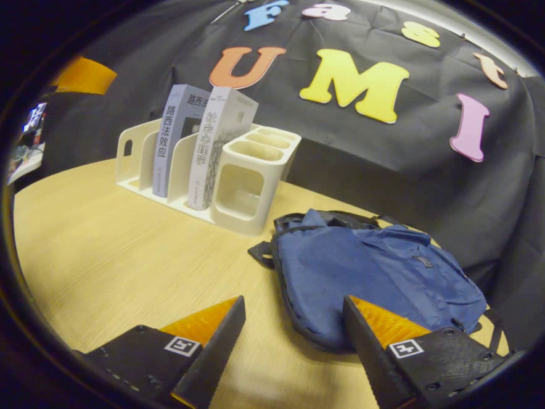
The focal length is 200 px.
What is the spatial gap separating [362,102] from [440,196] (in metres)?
0.486

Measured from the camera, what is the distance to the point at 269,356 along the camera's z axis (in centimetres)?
14.6

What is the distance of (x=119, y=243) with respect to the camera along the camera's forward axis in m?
0.237

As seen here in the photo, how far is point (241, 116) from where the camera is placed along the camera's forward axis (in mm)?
389

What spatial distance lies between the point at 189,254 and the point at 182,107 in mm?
293

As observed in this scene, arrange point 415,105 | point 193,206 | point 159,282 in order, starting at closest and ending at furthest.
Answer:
point 159,282, point 193,206, point 415,105

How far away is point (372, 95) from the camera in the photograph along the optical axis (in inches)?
22.59

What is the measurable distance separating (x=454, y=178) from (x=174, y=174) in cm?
86.2

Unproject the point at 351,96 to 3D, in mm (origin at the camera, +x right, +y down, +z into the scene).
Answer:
(270, -460, 604)

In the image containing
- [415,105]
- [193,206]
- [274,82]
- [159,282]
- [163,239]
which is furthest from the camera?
[274,82]

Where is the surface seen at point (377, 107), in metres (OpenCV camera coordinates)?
(0.359, -0.410, 0.579)

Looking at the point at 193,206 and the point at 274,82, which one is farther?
the point at 274,82

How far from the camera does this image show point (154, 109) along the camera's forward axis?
28.85 inches

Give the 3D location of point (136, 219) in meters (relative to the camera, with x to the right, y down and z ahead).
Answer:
(-0.249, 0.021, 0.307)

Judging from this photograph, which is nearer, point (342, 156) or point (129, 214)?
point (129, 214)

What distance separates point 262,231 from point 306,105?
581 mm

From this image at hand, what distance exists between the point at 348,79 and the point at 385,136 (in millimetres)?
286

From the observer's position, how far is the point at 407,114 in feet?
1.765

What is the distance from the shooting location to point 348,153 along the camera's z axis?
65.3cm

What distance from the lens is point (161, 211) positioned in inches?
13.87

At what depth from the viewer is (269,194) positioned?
0.339 metres

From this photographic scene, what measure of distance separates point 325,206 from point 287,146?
282 millimetres

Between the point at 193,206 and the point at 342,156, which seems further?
the point at 342,156
